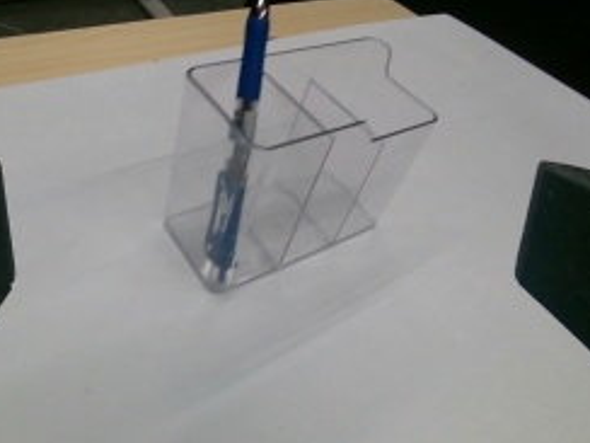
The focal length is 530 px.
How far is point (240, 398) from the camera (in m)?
0.236
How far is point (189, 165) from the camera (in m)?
0.257
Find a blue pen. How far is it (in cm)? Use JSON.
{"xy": [230, 185], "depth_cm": 22.9}
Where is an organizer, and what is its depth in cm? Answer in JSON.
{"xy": [284, 187], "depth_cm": 23.2}
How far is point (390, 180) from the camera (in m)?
0.293
